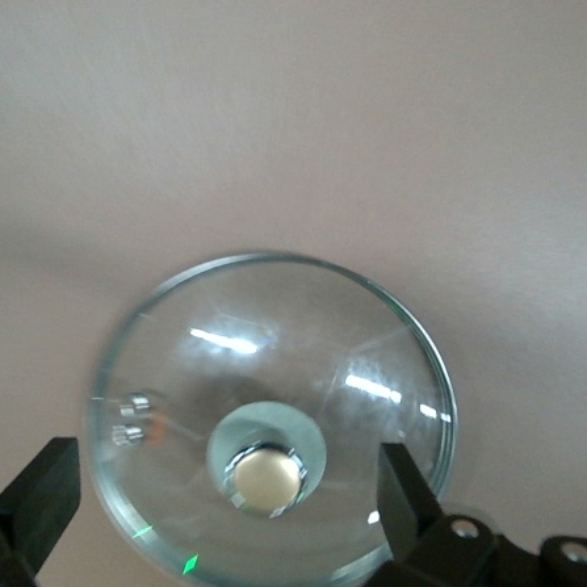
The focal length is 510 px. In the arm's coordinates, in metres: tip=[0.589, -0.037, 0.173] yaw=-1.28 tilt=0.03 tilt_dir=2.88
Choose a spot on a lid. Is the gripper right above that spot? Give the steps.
Lid: pixel (233, 339)
Going straight down, the gripper lands at: (250, 343)
Offset right in the image ≈ -0.012 m
Offset up in the image ≈ 0.002 m
Image right, in the arm's axes = (cos(yaw), sin(yaw)) = (cos(-1.28), sin(-1.28)) = (0.287, -0.958)
Image up, in the arm's axes = (-sin(yaw), cos(yaw)) = (0.958, 0.287)
Move = offset right × image right + offset up × image up = -0.012 × (0.287, -0.958) + 0.002 × (0.958, 0.287) = (-0.002, 0.012) m
New position = tip + move = (0.589, -0.037) + (-0.002, 0.012) = (0.587, -0.025) m
Distance to move = √((-0.002)² + 0.012²) = 0.012 m
Lined up (within 0.02 m)? 0.012 < 0.02, so yes
